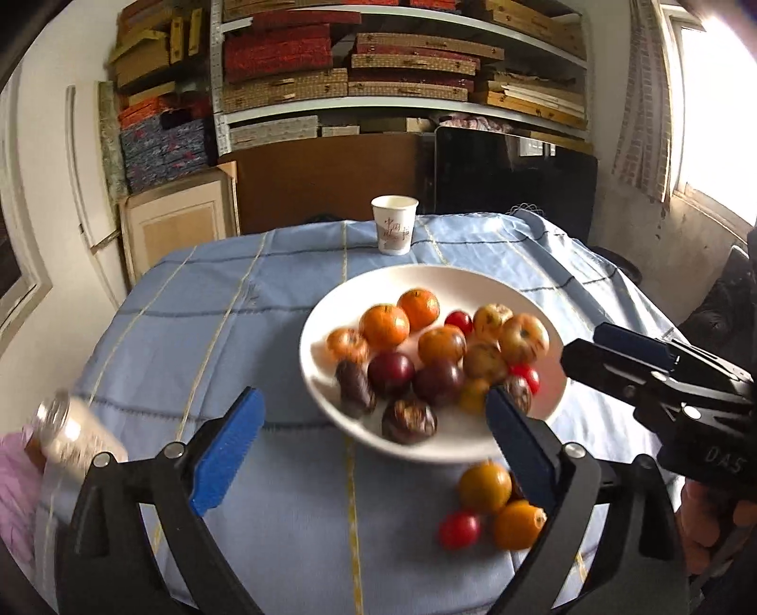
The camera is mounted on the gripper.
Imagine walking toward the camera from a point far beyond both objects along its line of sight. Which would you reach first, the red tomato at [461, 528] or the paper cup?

the paper cup

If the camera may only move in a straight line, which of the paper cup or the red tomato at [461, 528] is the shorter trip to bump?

the red tomato

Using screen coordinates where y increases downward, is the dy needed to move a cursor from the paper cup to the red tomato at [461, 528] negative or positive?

positive

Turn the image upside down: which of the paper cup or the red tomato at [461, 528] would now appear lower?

the paper cup

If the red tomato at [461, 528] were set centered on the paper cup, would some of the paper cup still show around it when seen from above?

yes

